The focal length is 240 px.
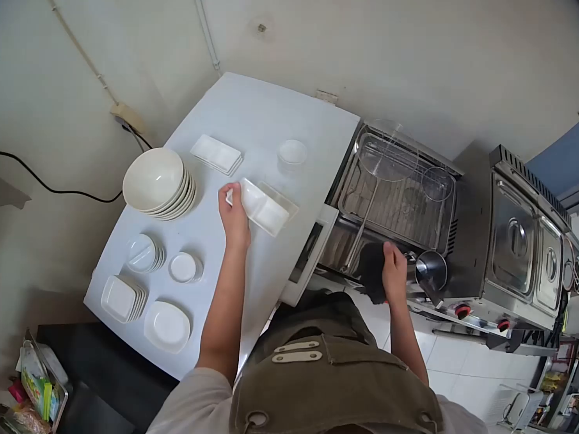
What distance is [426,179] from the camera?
731mm

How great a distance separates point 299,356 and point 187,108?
78.6 cm

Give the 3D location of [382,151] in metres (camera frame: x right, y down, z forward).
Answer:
(0.318, -0.223, 0.750)

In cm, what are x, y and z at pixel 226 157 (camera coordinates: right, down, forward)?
(-16.0, -15.3, 58.2)

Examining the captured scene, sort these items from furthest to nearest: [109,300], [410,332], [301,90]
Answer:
[301,90]
[109,300]
[410,332]

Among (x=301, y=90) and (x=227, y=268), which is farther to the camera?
(x=301, y=90)

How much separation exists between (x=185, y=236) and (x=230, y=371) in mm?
354

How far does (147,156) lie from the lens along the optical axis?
0.440 metres

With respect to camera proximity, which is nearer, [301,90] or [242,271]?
[242,271]

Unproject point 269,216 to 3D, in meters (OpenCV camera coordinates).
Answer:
(-0.041, -0.001, 0.496)

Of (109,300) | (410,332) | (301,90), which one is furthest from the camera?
(301,90)

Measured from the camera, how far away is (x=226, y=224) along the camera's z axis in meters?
0.446

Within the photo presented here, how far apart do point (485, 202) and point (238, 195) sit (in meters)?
0.770

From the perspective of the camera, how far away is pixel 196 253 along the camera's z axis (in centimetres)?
55.2

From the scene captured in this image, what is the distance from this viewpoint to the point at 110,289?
1.472 feet

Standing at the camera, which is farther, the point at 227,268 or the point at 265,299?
the point at 265,299

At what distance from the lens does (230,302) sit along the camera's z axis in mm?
410

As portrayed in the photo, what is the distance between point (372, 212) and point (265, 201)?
467mm

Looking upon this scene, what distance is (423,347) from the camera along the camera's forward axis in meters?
1.222

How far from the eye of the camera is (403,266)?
0.433 metres

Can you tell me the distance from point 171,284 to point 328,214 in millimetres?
452

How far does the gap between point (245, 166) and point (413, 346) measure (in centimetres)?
58.9

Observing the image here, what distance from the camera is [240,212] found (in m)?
0.447
